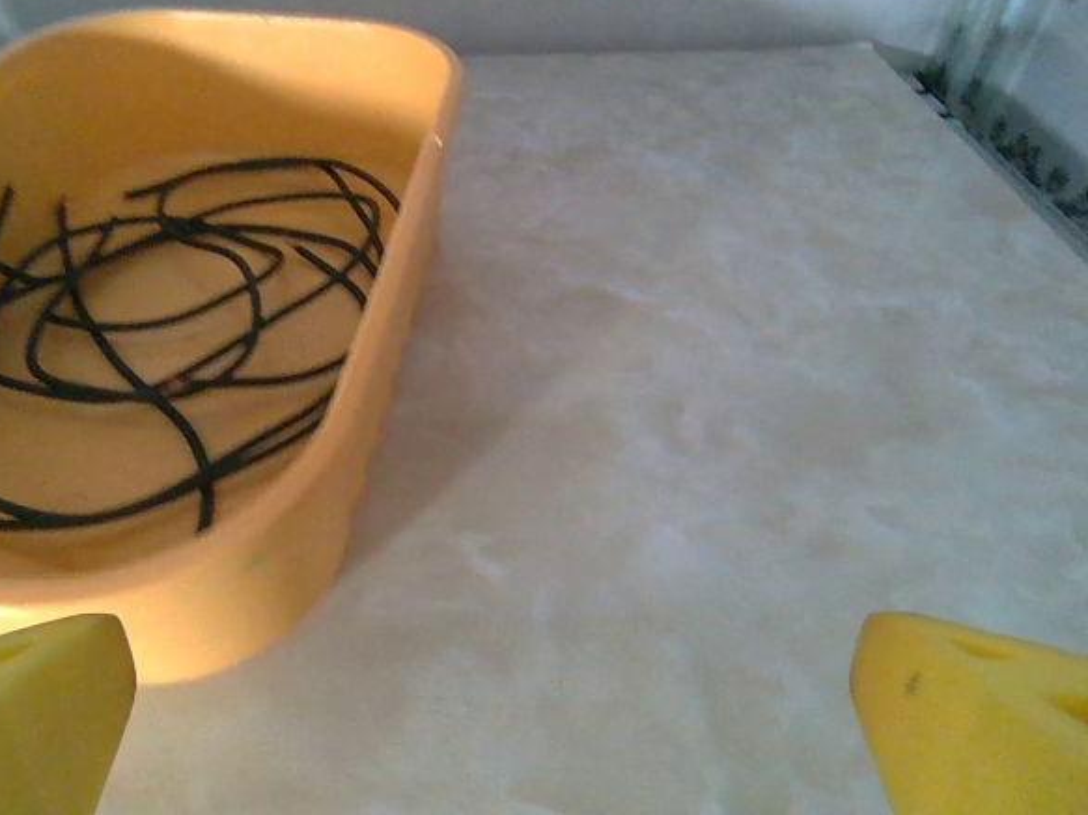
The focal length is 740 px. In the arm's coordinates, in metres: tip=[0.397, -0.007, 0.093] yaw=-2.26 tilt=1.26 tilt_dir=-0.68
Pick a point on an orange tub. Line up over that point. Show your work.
Orange tub: pixel (114, 101)
Spot straight below the gripper: below the image
Gap right in the image ≈ -0.152 m
Gap up in the image ≈ 0.247 m
Image right, in the arm's axes = (cos(yaw), sin(yaw)) = (cos(-2.26), sin(-2.26)) = (-0.636, -0.772)
Image up, in the arm's axes = (-sin(yaw), cos(yaw)) = (0.772, -0.636)
Move = gap right · image right + gap up · image up = -0.152 · (-0.636, -0.772) + 0.247 · (0.772, -0.636) = (0.287, -0.040) m
Target = tip + move = (0.397, -0.007) + (0.287, -0.040) = (0.684, -0.047) m
Length of the move = √(0.287² + (-0.040)²) = 0.290 m
Already lined up (within 0.02 m)? 0.290 ≥ 0.02, so no
